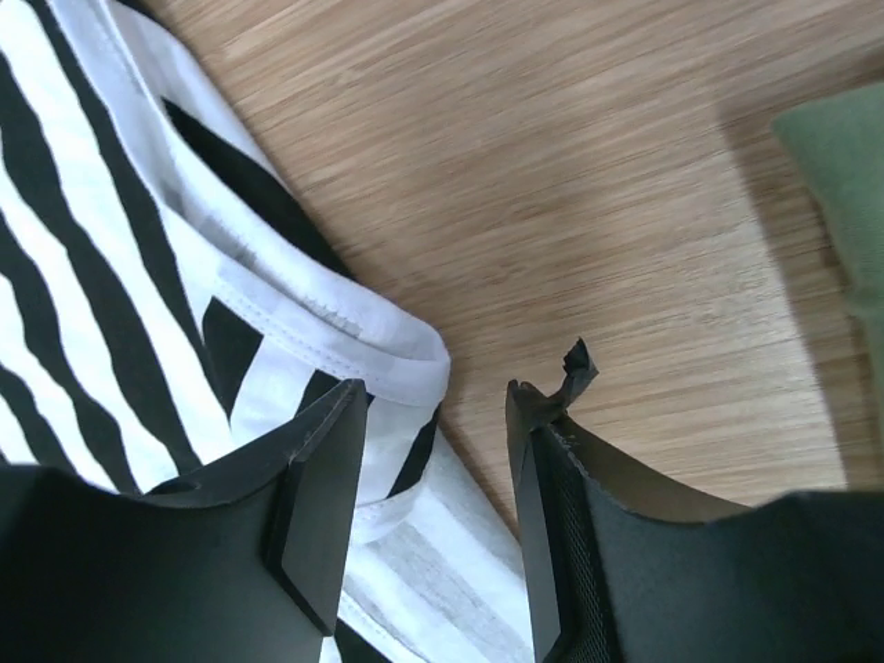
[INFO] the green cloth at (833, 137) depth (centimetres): 10.1
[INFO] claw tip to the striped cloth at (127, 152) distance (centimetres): 11.7
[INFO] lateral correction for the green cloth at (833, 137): right
